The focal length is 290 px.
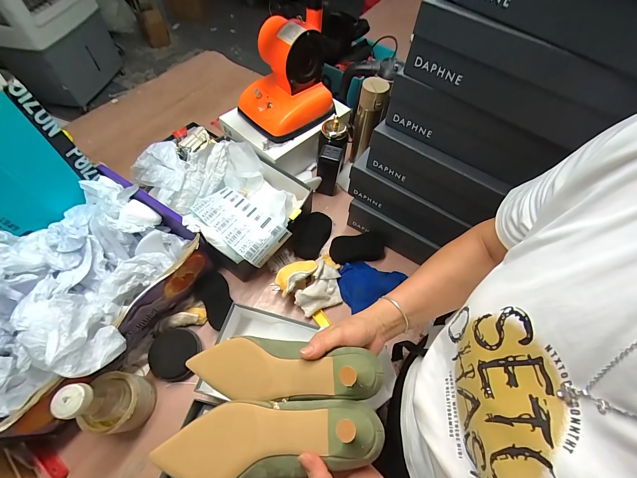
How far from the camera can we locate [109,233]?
1.684ft

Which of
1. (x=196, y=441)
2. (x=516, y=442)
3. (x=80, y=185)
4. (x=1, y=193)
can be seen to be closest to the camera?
(x=516, y=442)

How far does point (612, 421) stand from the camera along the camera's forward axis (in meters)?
0.16

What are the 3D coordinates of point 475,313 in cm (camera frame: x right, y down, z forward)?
(14.8, 7.0, 27.3)

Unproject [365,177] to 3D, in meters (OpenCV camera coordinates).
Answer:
(0.100, -0.130, 0.608)

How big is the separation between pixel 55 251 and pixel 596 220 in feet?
2.38

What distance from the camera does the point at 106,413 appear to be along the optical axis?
1.442 ft

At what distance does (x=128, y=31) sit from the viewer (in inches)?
82.75

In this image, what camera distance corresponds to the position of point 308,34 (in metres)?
0.63

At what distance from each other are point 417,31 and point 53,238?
0.67 metres

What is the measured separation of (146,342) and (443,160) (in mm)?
640

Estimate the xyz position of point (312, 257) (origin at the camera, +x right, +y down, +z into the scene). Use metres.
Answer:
(-0.014, 0.047, 0.708)

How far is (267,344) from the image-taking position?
14.26 inches

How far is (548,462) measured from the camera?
18.0 centimetres

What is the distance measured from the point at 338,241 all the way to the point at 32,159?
0.59 meters

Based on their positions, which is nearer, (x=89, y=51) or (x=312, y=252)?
(x=312, y=252)

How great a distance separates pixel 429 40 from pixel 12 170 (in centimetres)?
67.3

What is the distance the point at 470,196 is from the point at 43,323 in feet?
2.19

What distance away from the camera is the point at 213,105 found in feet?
3.33

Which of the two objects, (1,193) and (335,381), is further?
(1,193)

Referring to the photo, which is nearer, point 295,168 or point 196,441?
point 196,441

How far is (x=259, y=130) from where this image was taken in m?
0.73

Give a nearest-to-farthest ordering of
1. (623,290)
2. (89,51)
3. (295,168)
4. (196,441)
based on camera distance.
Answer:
1. (623,290)
2. (196,441)
3. (295,168)
4. (89,51)
